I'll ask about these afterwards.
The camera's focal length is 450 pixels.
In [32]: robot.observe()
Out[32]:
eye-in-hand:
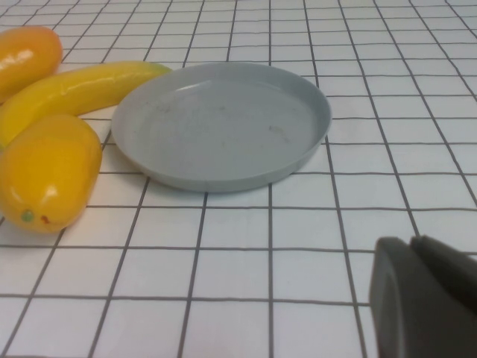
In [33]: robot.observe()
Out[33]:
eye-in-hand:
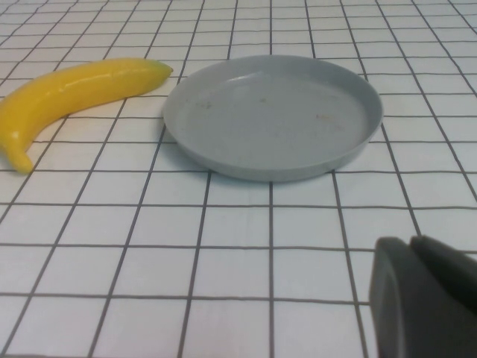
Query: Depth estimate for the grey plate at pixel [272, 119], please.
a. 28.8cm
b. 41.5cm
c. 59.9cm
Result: b. 41.5cm
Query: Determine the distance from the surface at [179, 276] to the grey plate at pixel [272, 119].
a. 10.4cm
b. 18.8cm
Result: b. 18.8cm
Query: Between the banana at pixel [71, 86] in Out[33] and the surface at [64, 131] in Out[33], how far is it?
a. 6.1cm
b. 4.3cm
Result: b. 4.3cm
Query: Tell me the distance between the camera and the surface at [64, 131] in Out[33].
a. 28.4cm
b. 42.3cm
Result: b. 42.3cm
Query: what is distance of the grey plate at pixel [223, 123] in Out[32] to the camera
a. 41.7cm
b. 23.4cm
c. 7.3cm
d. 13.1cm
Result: a. 41.7cm
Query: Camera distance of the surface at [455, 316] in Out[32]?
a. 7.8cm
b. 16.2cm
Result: a. 7.8cm
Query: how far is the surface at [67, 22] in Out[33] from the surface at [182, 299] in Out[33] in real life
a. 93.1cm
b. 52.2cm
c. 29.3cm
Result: b. 52.2cm
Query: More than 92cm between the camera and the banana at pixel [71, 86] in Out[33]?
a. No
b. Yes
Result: a. No
